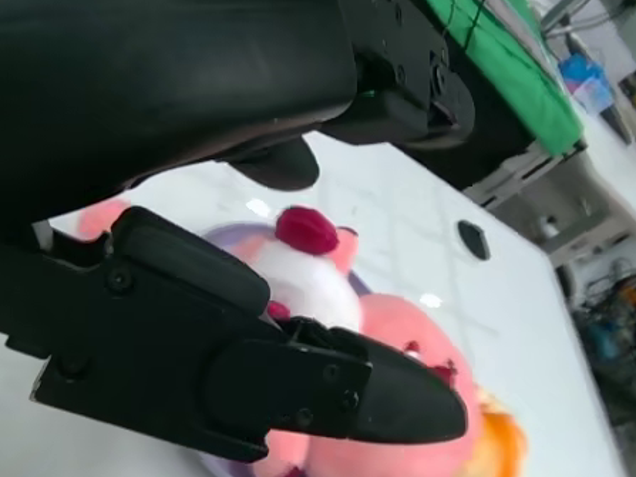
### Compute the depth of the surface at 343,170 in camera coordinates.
56.7 centimetres

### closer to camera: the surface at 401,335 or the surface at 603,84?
the surface at 401,335

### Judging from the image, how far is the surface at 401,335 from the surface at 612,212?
116.6 centimetres

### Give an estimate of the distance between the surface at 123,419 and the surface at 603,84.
145.1 centimetres

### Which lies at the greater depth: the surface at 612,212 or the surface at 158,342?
the surface at 612,212

